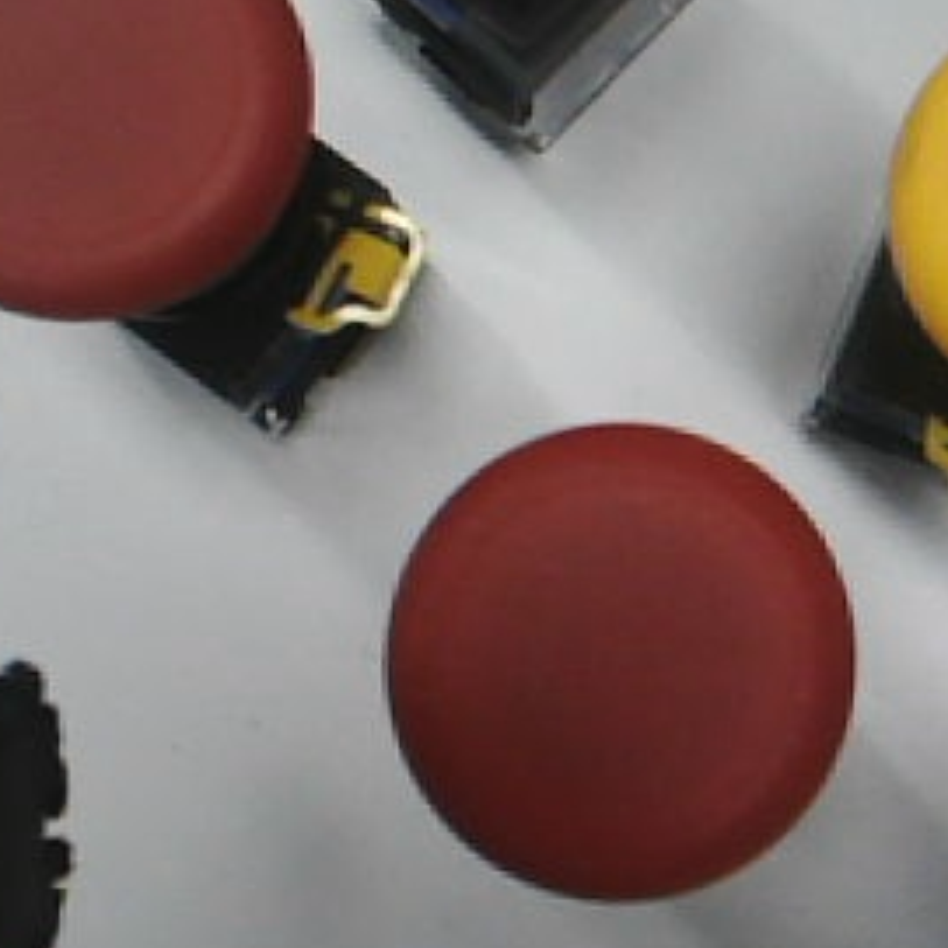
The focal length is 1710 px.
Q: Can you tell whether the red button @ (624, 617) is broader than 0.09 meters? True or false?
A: False.
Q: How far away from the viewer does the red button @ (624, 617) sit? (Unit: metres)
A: 0.138 meters, roughly.
